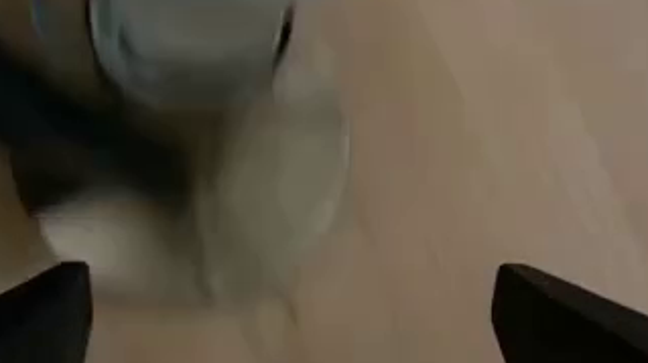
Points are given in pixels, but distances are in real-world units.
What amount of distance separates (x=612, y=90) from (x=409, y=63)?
0.074 metres

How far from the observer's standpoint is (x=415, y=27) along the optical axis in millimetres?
240

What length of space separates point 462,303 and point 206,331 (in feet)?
0.260

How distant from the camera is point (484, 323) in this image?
0.211m

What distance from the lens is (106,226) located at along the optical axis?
7.30 inches

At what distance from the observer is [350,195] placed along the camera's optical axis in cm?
21.5

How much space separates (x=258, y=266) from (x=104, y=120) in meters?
0.071

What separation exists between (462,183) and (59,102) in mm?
136

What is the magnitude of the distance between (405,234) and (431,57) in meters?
0.065

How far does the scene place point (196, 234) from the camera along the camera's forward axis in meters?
0.195

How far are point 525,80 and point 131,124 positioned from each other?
14.7 centimetres

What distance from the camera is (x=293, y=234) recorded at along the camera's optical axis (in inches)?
8.07

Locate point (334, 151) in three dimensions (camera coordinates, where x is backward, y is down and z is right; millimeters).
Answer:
(-218, -10, 2)

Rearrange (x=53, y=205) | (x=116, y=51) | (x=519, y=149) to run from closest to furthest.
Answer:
1. (x=116, y=51)
2. (x=53, y=205)
3. (x=519, y=149)

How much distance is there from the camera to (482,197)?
0.738 feet

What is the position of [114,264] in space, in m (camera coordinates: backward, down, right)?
(-0.184, 0.024, -0.060)

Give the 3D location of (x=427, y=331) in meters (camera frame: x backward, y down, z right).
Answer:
(-0.206, 0.045, 0.030)

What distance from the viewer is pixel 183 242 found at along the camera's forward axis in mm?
193

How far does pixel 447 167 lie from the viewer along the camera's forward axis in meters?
0.226

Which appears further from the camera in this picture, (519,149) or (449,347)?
(519,149)

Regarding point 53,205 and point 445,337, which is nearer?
point 53,205

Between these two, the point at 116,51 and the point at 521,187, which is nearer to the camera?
the point at 116,51

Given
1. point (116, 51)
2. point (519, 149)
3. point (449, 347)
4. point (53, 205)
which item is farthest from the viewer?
point (519, 149)
